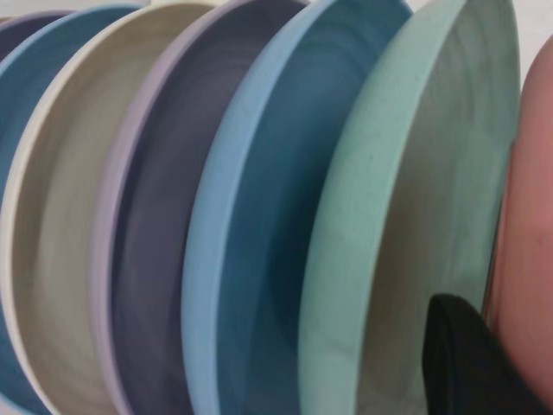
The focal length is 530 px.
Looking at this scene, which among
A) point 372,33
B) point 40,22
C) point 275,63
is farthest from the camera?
point 40,22

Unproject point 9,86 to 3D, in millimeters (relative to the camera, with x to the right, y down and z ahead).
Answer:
(-101, -47, 197)

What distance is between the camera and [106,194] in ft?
0.509

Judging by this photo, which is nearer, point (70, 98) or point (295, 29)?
point (295, 29)

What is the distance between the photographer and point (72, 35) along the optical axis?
8.27 inches

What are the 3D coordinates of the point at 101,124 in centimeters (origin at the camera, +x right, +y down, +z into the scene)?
(-6.8, -3.4, 20.0)

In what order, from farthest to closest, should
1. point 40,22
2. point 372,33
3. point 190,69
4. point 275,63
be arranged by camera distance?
point 40,22 > point 372,33 > point 190,69 > point 275,63

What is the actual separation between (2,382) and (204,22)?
160mm

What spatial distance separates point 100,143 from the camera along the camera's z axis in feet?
0.661

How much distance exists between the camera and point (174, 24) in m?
0.210

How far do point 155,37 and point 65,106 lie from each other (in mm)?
47

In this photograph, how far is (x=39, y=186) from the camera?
0.588 ft

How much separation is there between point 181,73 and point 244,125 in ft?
0.132

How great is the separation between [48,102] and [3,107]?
0.038 metres

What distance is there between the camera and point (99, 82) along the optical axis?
0.633ft

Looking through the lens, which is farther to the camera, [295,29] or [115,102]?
[115,102]

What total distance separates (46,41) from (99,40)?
3.2 centimetres

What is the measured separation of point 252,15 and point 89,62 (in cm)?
5.9

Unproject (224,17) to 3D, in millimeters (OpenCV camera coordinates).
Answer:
(-19, -66, 178)

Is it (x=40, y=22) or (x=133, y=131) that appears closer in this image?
(x=133, y=131)

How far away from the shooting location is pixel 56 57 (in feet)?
0.683

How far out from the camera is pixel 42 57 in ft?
0.668

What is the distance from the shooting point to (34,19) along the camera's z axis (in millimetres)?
230
